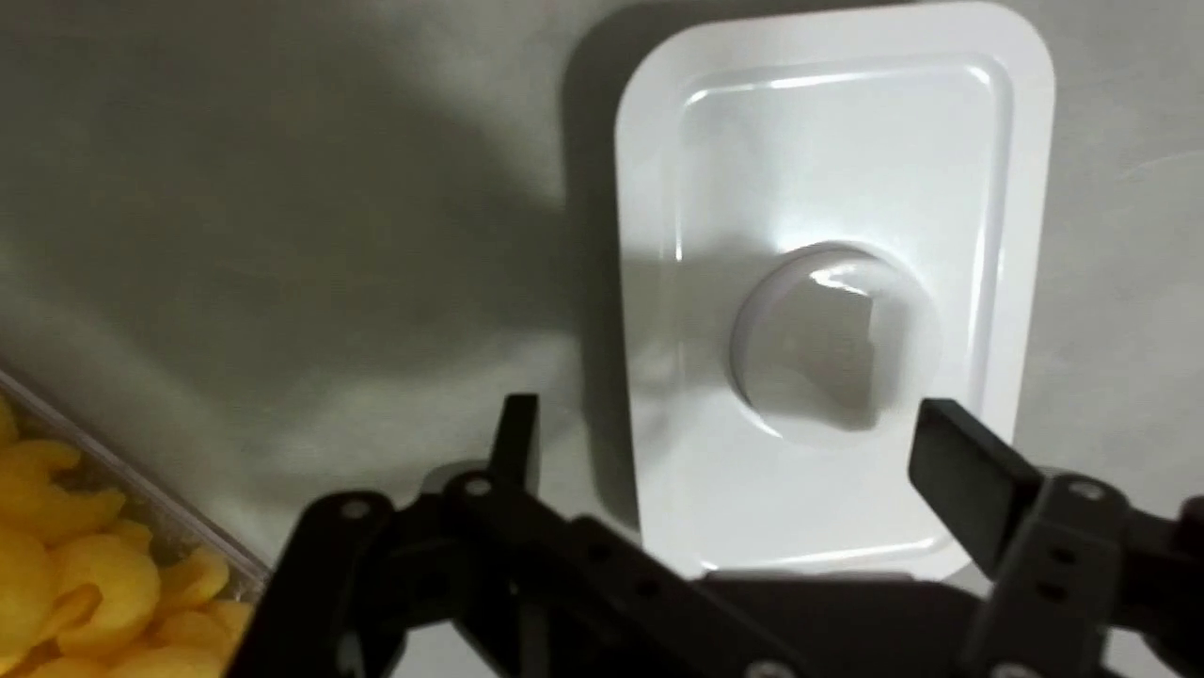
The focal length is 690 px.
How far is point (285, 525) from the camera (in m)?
0.224
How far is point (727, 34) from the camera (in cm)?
16.8
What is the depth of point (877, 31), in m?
0.170
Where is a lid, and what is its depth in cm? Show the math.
Location: (838, 159)
Edges: (621, 283), (1034, 292)
Size in the image = √((1034 − 621)² + (292 − 283)²) = 413 px
Physical size ≈ 12.3 cm
Distance = focal length × physical size ÷ size in the image = 690 × 12.3 ÷ 413 = 20.5 cm
